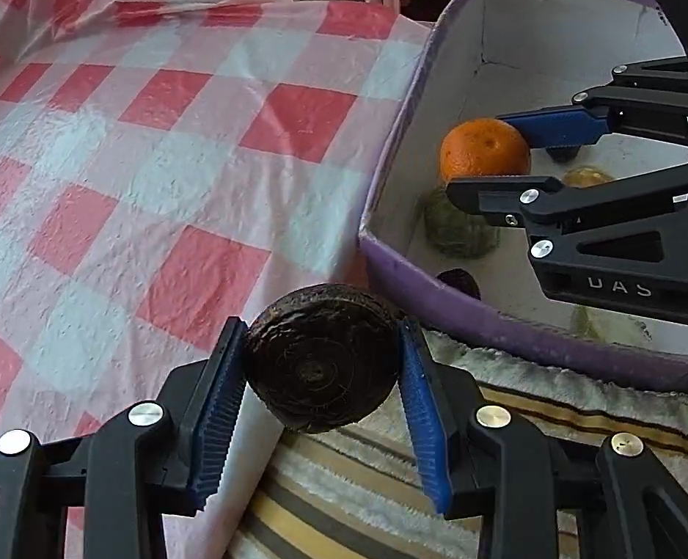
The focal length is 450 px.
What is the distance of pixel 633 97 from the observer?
0.143 metres

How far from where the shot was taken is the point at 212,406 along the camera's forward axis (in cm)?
8.4

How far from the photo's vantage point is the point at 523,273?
0.306m

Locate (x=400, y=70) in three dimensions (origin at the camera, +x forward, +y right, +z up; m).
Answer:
(0.258, 0.037, 0.129)

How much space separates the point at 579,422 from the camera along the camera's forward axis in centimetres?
16.3

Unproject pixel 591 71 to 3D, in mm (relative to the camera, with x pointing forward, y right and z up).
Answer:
(357, 244, 192)

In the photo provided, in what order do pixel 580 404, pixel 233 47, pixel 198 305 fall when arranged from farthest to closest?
pixel 233 47 > pixel 198 305 > pixel 580 404

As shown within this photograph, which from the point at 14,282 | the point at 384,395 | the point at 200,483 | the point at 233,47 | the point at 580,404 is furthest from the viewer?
the point at 233,47

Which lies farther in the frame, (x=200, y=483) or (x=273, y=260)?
(x=273, y=260)

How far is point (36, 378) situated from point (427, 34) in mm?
324

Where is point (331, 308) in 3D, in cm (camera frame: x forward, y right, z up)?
(10.8, -0.3, -0.7)

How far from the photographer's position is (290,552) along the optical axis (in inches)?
6.08

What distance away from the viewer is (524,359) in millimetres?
200

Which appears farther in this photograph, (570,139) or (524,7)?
(524,7)

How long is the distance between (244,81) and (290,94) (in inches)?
1.53

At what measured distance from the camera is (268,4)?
30.4cm

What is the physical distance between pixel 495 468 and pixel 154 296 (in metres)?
0.191

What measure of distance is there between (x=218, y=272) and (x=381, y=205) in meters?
0.089

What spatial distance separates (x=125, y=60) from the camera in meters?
0.317

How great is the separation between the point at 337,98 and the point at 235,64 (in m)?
0.090

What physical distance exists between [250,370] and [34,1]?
0.483 meters

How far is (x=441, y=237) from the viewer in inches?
12.27

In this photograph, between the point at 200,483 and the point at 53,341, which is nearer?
the point at 200,483
